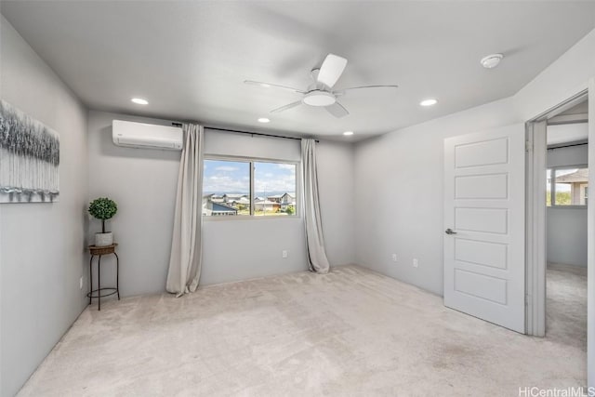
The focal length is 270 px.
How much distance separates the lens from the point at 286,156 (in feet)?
15.3

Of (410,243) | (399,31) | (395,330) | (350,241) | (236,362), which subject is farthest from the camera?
(350,241)

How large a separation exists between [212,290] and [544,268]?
3.81 metres

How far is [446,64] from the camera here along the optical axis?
7.31 ft

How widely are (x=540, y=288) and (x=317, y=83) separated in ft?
9.29

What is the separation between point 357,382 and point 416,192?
112 inches

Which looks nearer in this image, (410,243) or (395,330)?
(395,330)

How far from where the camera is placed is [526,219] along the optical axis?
8.43 ft

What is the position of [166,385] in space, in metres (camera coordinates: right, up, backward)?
(-0.91, -1.30, -1.86)

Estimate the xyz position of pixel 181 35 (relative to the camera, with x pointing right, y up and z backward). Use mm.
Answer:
(-793, 1115, -1832)

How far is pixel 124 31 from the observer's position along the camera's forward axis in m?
1.79

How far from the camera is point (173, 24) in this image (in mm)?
1721

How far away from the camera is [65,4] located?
1.54 meters

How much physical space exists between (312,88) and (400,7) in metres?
0.90

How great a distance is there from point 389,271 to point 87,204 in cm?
442

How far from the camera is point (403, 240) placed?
4.20 metres

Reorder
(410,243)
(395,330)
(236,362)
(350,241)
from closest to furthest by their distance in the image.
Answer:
1. (236,362)
2. (395,330)
3. (410,243)
4. (350,241)

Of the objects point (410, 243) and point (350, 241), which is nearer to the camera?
point (410, 243)

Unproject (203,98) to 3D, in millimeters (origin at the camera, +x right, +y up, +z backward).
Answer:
(-1041, 1108, -2949)

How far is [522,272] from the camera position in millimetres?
2578

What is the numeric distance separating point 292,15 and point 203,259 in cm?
340

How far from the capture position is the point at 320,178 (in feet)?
16.3
